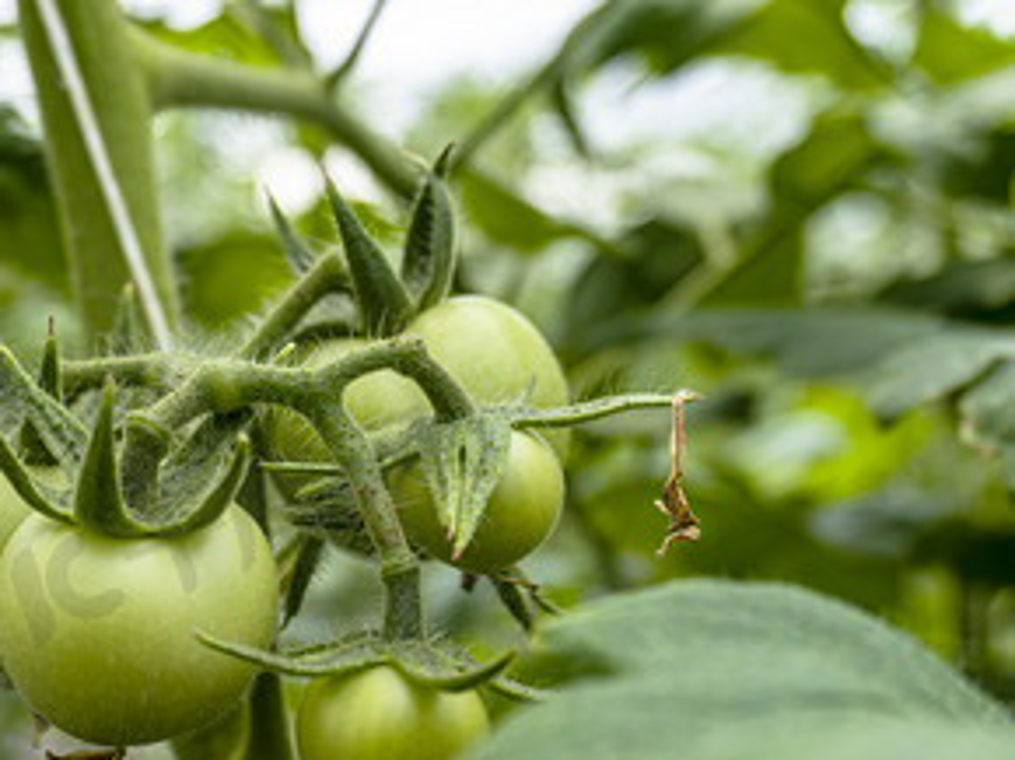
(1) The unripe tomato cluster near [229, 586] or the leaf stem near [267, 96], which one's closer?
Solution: The unripe tomato cluster
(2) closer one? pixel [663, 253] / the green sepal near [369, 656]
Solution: The green sepal near [369, 656]
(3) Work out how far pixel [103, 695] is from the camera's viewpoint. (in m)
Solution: 0.304 metres
